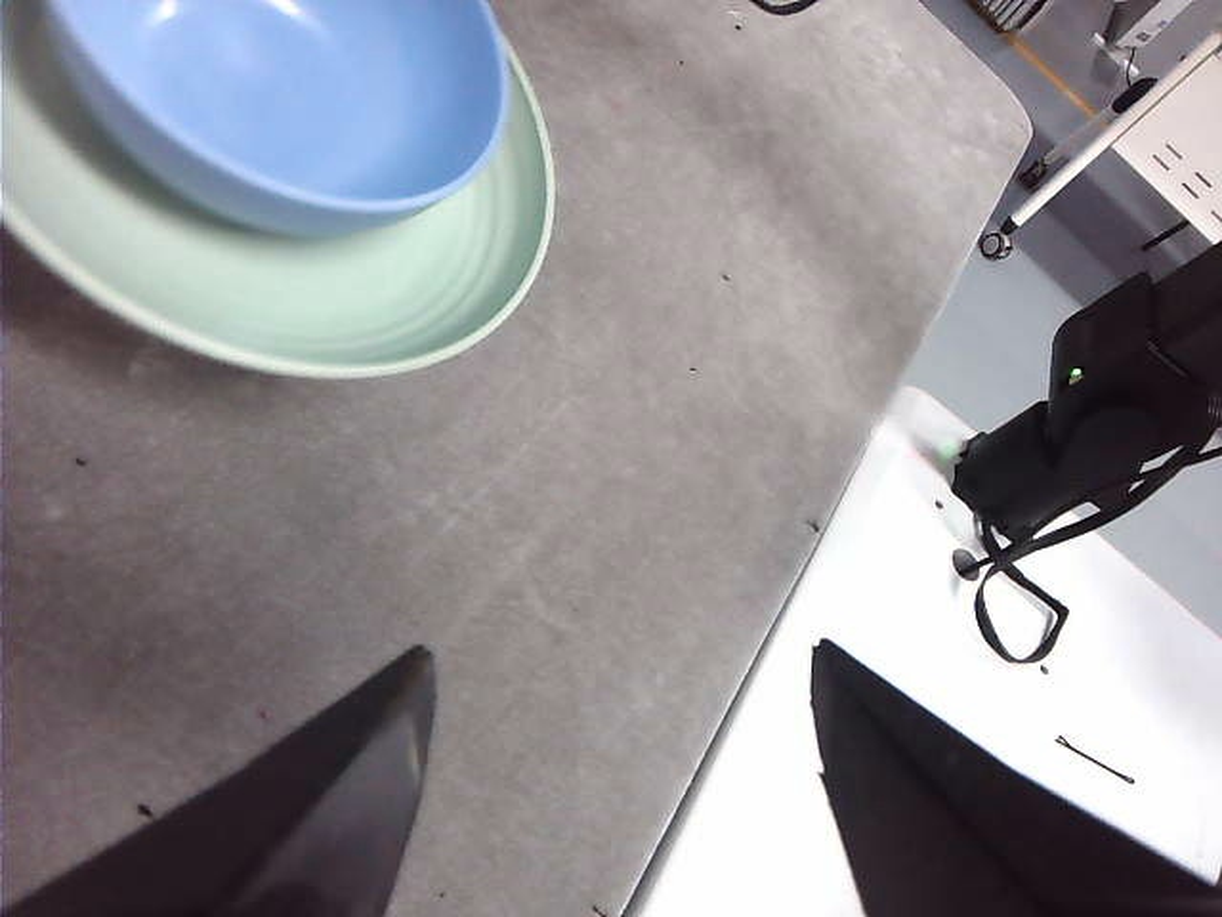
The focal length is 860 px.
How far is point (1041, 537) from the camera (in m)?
0.483
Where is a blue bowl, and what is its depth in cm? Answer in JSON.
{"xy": [298, 115], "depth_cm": 34.8}
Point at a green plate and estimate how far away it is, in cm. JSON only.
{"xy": [396, 297], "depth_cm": 36.5}
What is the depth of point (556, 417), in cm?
41.0
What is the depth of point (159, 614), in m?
0.294
